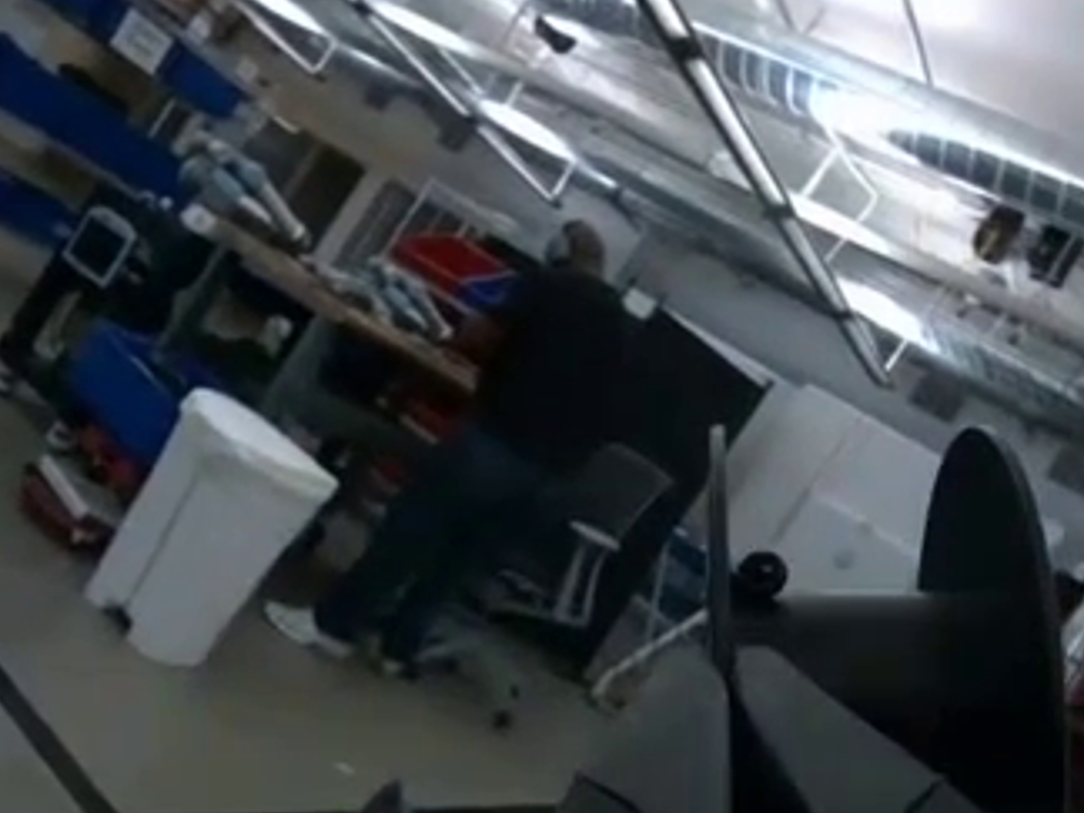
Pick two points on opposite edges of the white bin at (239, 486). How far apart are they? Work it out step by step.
True span ~ 35.3 cm
Edges: (142, 489), (259, 579)
Span in pixels = sqrt((259 - 142)**2 + (579 - 489)**2) = 148 px
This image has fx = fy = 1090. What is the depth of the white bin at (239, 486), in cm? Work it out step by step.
Depth = focal length * true span / span in pixels = 1090 * 35.3 / 148 = 260.0 cm
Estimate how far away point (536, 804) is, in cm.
334.0
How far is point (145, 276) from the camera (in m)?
3.556
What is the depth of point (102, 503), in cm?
295.6
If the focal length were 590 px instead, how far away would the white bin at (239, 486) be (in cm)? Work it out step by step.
Depth = focal length * true span / span in pixels = 590 * 35.3 / 148 = 140.7 cm
